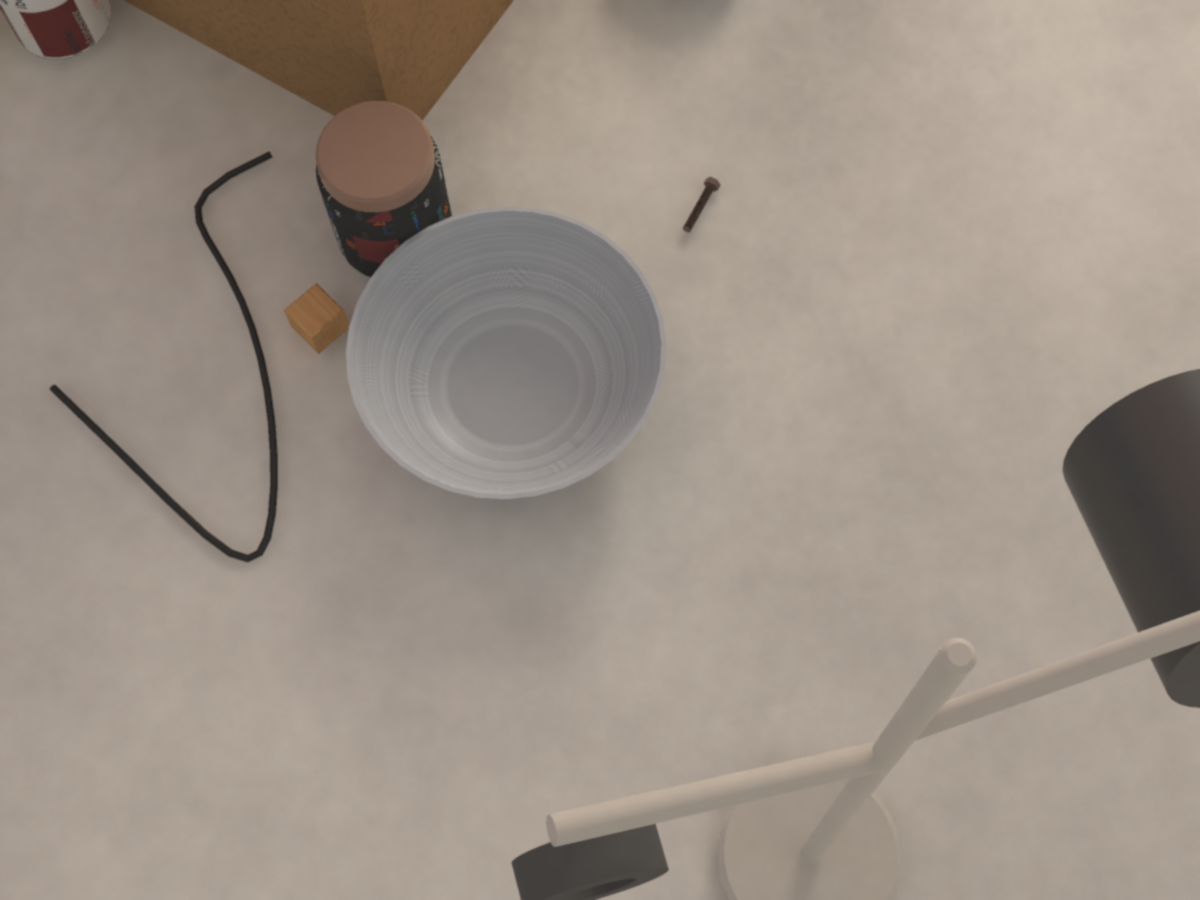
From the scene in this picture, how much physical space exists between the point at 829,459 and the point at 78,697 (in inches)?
18.33

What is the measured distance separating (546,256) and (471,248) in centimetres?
4.6

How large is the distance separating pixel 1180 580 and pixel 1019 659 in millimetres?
391

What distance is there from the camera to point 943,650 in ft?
1.665

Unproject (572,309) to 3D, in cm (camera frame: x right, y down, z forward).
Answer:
(-1.7, -8.7, 104.7)

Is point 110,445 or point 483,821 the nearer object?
point 483,821

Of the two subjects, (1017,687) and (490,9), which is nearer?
(1017,687)

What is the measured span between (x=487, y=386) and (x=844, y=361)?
8.74 inches

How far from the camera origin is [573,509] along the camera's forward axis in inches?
39.89

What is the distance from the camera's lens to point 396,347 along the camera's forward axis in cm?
102.7

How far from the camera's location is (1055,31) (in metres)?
1.129

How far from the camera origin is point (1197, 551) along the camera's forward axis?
1.942 ft

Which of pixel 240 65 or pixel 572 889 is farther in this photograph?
pixel 240 65

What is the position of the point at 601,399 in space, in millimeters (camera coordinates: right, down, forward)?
(1, -31, 1027)

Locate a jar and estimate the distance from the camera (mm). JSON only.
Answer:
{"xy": [379, 180], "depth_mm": 979}

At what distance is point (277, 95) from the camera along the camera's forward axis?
1121 millimetres

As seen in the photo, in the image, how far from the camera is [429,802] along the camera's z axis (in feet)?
3.123

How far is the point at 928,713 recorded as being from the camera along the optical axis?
55.8 centimetres
